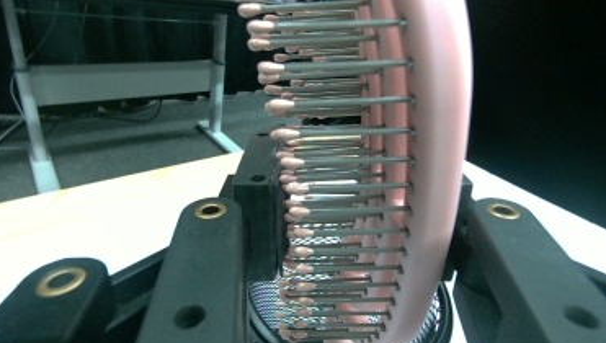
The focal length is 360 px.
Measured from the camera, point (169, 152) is 166 cm away.
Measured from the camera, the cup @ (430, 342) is 13 cm away.
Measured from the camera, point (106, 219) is 30 cm away.
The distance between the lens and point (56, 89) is 135 cm.
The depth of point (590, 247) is 38 cm.
